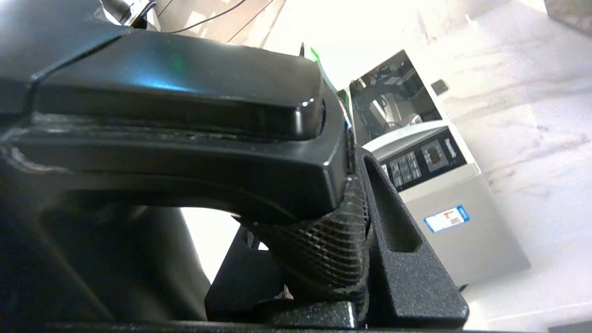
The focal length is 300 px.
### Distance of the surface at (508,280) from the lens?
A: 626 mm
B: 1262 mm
A

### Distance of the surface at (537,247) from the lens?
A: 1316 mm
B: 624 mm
B

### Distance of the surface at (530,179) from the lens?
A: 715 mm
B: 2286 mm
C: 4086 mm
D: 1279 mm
A

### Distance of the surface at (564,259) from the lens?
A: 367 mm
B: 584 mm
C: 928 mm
B

